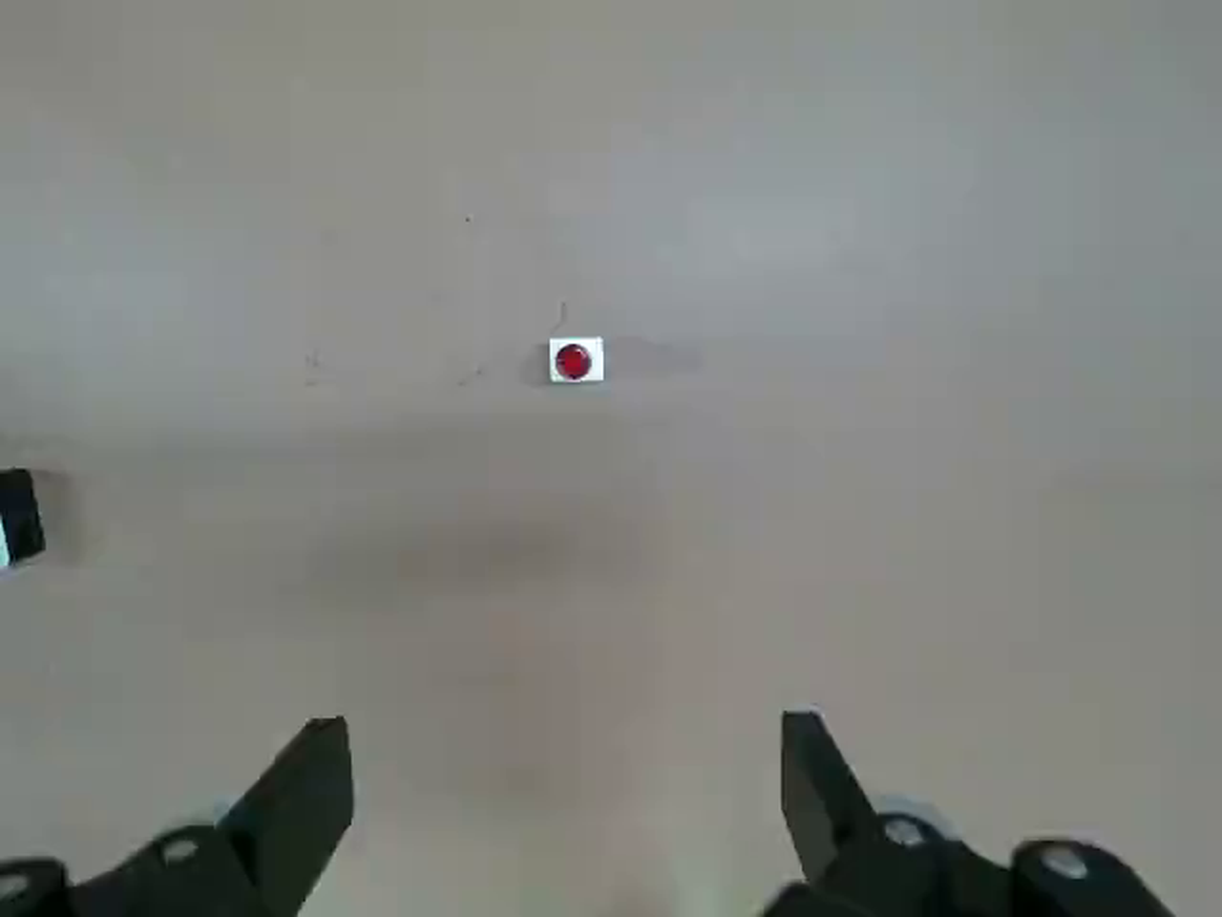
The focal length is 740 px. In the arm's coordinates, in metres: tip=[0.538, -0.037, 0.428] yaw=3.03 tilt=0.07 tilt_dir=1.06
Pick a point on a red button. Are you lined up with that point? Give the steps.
Red button: at (575, 362)
Where the gripper would land: (618, 434)
Error right in the picture ≈ -0.027 m
Error up in the picture ≈ 0.059 m
Picture right, in the arm's axes = (cos(yaw), sin(yaw)) = (cos(3.03), sin(3.03)) = (-0.994, 0.111)
Picture up, in the arm's axes = (-sin(yaw), cos(yaw)) = (-0.111, -0.994)
Move = error right × picture right + error up × picture up = -0.027 × (-0.994, 0.111) + 0.059 × (-0.111, -0.994) = (0.020, -0.062) m
New position = tip + move = (0.538, -0.037) + (0.020, -0.062) = (0.558, -0.099) m
Length of the move = √(0.020² + (-0.062)²) = 0.065 m
Lined up (within 0.02 m)? 0.065 ≥ 0.02, so no
